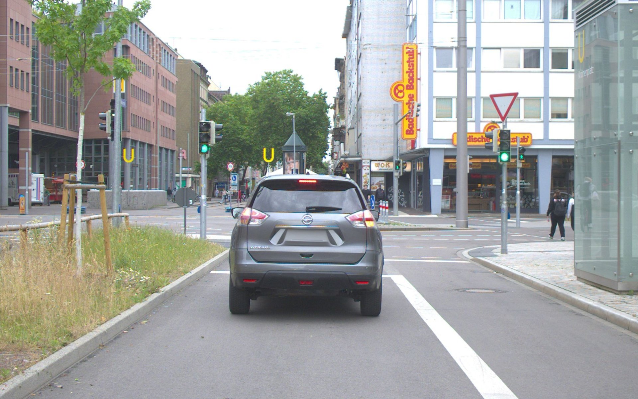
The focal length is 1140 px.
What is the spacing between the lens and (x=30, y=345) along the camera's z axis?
9965mm

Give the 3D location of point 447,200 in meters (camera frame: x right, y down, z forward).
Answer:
(7.44, 0.27, 65.12)

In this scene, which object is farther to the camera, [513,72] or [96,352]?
[513,72]

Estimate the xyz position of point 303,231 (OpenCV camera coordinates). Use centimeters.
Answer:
(-14, 40, 1249)

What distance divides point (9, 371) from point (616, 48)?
35.4ft

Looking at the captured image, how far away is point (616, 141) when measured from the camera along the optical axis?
54.0ft

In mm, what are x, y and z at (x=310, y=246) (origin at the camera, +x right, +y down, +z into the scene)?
(-66, 557, 12562)

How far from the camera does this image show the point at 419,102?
219 ft

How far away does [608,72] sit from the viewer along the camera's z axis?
17023 millimetres

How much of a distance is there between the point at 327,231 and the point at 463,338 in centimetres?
186

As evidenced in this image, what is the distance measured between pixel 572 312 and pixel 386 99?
64581 millimetres

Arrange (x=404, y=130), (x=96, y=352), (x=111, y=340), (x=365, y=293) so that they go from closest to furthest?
(x=96, y=352), (x=111, y=340), (x=365, y=293), (x=404, y=130)

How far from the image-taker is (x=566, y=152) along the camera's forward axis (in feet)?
214

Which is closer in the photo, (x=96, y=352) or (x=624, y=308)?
(x=96, y=352)

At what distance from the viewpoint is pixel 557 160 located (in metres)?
65.0

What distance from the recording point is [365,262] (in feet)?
41.1

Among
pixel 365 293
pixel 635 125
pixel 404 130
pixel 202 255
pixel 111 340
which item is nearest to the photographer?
pixel 111 340

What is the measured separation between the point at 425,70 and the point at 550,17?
305 inches

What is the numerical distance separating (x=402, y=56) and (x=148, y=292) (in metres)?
65.5

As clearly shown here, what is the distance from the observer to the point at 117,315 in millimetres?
12012

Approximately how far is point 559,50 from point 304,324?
54.3 m

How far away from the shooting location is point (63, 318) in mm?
10885

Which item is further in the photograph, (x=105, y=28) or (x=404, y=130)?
(x=404, y=130)
